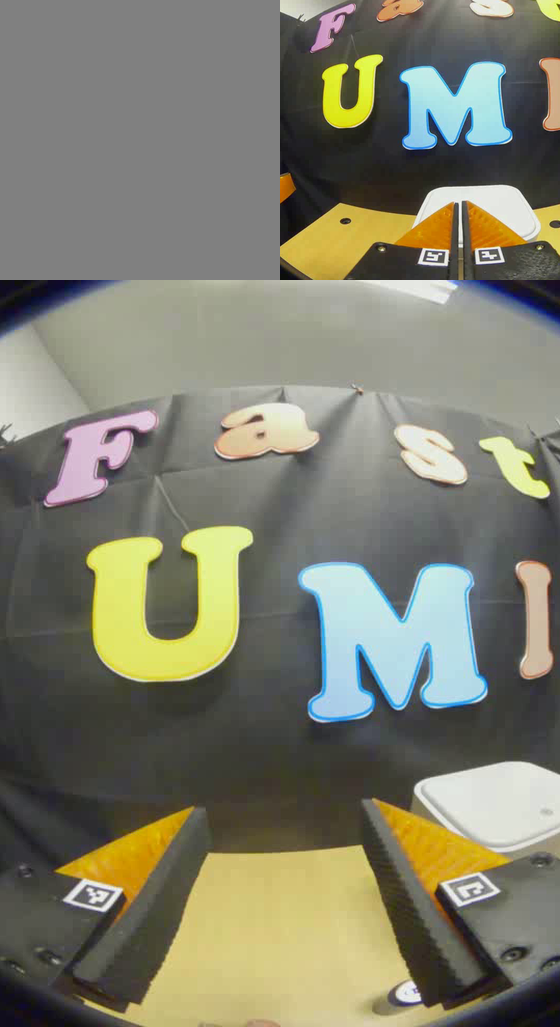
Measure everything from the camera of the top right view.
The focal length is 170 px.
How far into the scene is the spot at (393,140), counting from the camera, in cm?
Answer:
~56.8 cm
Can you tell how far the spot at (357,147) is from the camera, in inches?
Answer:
~24.1 in
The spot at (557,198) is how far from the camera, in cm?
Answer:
~49.1 cm
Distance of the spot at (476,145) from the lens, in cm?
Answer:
~49.6 cm
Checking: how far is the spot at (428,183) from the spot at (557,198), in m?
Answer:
~0.550 m
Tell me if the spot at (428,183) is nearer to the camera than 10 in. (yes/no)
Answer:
No
